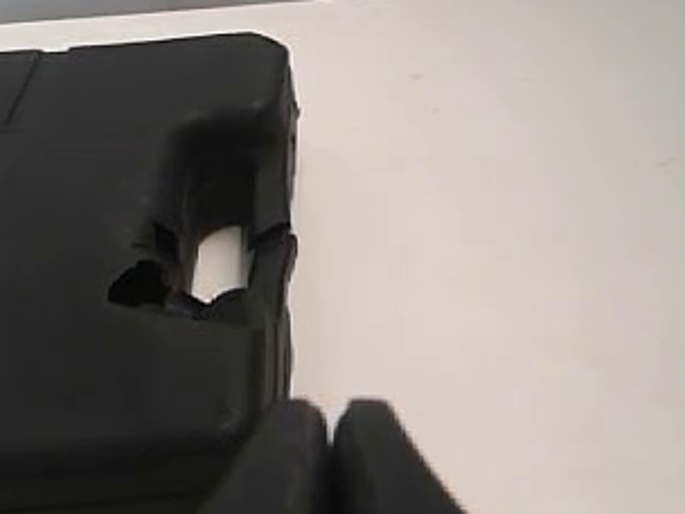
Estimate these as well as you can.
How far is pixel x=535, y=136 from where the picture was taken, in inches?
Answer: 21.0
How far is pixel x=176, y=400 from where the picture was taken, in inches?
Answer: 12.2
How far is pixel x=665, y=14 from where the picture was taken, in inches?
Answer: 25.1
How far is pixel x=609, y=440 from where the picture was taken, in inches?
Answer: 14.5
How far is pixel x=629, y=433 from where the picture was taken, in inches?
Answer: 14.6
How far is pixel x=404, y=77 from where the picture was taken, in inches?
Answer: 23.4
